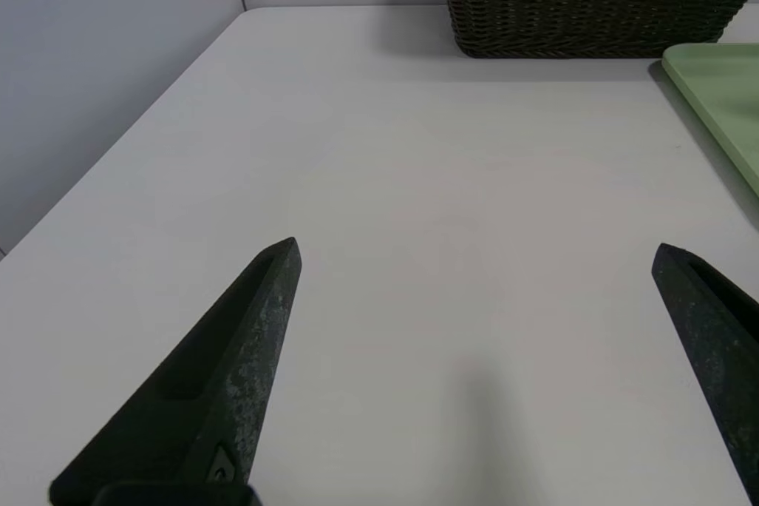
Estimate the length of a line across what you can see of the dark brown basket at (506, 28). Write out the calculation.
Real size ~ 23.3 cm
Edges: (453, 28), (723, 28)
Size in pixels = 723 - 453 = 270 px
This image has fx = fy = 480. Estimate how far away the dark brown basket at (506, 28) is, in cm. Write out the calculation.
Depth = focal length * real size / size in pixels = 480 * 23.3 / 270 = 41.4 cm
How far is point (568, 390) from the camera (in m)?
0.19
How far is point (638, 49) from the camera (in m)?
0.42
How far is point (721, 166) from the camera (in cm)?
30.5
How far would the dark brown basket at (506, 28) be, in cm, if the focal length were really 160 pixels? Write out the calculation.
Depth = focal length * real size / size in pixels = 160 * 23.3 / 270 = 13.8 cm
